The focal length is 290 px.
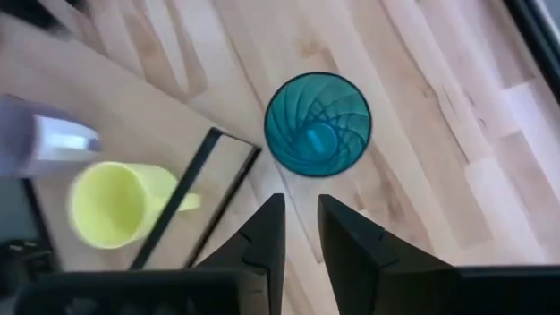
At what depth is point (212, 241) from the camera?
0.41m

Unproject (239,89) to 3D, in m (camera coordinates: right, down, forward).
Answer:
(-0.058, -0.097, 0.419)

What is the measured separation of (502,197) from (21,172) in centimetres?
55.3

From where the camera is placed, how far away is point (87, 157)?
0.36 metres

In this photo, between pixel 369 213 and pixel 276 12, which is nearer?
pixel 369 213

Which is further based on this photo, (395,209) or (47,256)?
(47,256)

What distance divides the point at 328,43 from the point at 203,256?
347 mm

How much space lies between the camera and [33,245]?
0.43 meters

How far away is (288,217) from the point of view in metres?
0.40

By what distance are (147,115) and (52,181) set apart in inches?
8.20

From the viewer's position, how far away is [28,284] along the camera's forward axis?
390 millimetres

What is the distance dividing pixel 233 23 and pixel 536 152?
0.44 m

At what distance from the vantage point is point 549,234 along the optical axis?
0.35 meters

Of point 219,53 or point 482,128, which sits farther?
point 219,53

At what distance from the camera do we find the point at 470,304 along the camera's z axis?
0.127ft

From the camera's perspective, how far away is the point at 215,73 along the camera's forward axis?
42.5cm

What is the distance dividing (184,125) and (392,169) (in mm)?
278

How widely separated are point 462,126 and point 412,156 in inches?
2.88

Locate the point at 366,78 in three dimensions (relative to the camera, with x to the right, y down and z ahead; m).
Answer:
(0.117, -0.108, 0.395)

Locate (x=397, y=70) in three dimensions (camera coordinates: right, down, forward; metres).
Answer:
(0.158, -0.117, 0.390)

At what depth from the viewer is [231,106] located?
16.49 inches
